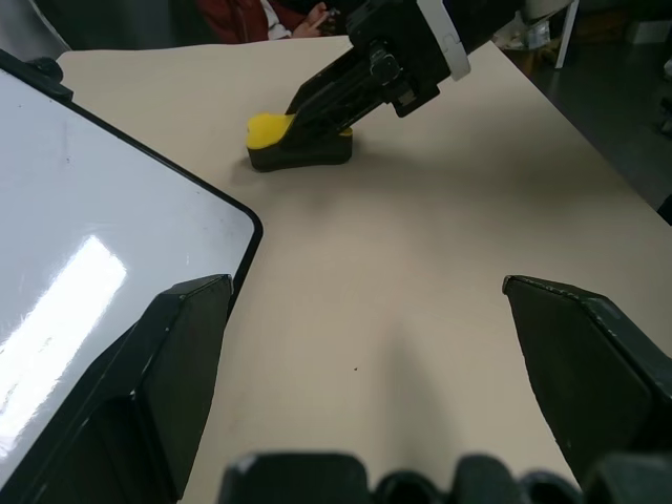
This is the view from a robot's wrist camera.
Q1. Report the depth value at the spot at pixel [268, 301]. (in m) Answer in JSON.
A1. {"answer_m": 0.188}

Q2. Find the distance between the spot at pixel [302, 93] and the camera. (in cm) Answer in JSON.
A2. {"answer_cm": 26.7}

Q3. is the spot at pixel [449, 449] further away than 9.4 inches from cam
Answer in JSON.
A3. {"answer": false}

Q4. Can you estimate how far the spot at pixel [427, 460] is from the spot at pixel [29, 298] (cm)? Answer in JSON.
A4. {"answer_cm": 13.6}

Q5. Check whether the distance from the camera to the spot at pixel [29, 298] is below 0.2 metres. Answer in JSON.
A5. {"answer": true}

